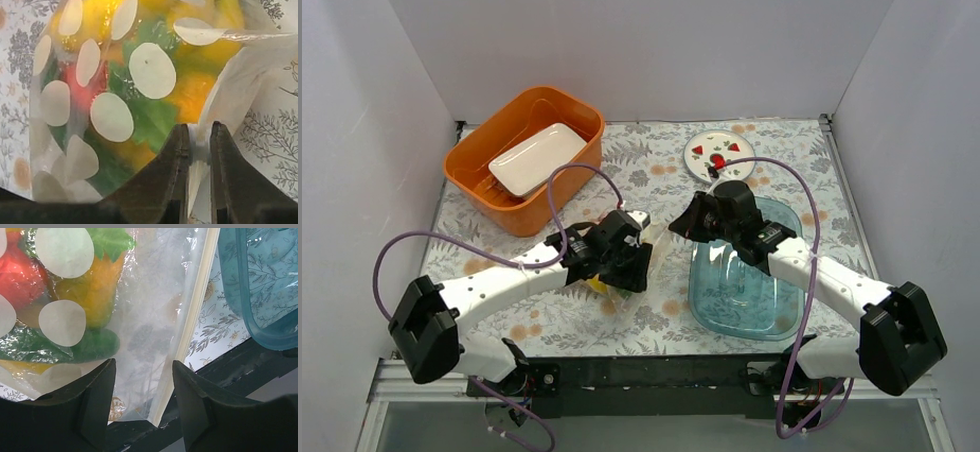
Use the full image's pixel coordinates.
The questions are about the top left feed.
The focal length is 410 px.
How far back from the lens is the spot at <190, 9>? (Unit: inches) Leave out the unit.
9.1
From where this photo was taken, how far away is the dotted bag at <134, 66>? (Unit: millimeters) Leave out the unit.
229
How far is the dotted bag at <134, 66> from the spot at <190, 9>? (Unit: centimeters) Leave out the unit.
4.6
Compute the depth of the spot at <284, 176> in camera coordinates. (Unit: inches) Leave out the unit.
11.1
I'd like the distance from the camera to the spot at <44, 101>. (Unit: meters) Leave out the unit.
0.275
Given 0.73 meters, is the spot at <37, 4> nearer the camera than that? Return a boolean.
True
